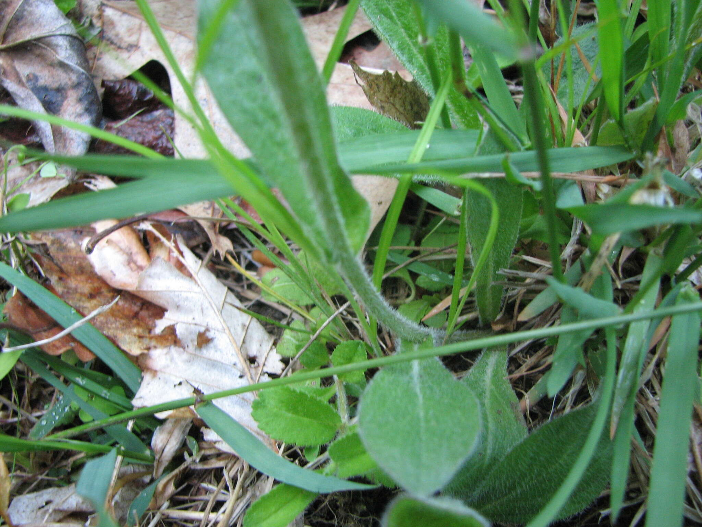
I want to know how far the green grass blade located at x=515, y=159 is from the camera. About 0.144m.
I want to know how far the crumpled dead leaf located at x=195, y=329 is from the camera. About 0.203m.
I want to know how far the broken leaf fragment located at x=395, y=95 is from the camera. About 0.199m.
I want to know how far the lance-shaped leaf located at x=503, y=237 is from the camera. About 0.160m.
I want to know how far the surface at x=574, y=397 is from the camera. About 0.165m.
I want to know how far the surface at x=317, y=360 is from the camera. About 0.180m.
